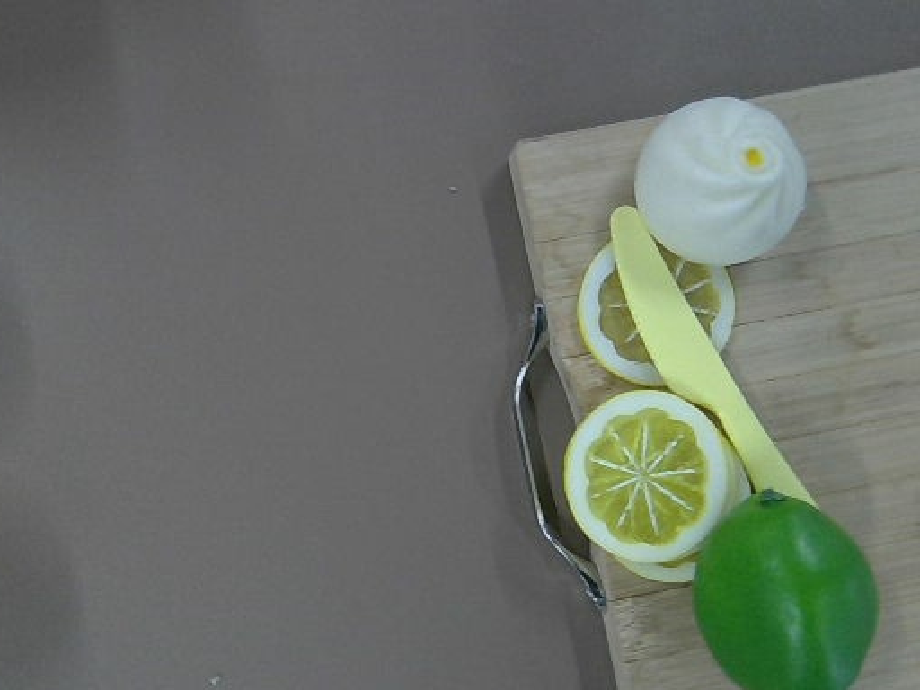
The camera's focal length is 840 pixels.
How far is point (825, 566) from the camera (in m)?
0.260
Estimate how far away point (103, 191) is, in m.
0.330
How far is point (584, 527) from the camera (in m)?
0.290
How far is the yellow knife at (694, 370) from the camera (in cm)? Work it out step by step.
Physical size: about 2.3 cm
Edges: (667, 387), (720, 355)
Size in pixels = sqrt((720 - 667)^2 + (387 - 355)^2) = 62 px
Depth = focal length * physical size / size in pixels = 840 * 2.3 / 62 = 31.2 cm
